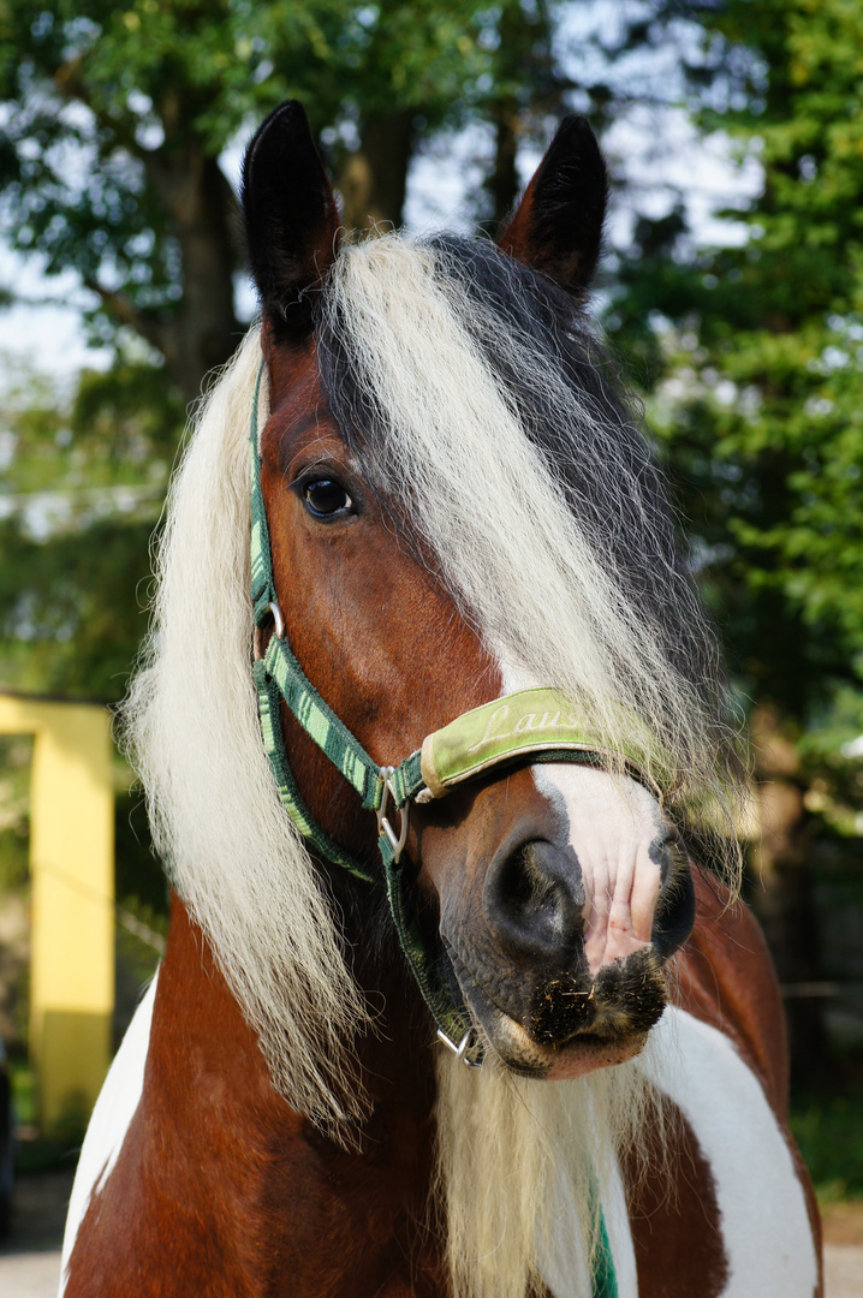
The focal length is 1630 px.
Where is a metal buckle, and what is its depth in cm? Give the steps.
Pixel: (381, 814)
Edges: (385, 766), (397, 863)
Span in pixels = √((397 - 385)² + (863 - 766)²) = 98 px
True span ≈ 6.5 cm
Distance = focal length × true span / span in pixels = 1630 × 6.5 / 98 = 108.1 cm
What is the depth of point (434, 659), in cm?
106.3
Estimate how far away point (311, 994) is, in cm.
116.6
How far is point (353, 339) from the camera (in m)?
1.17
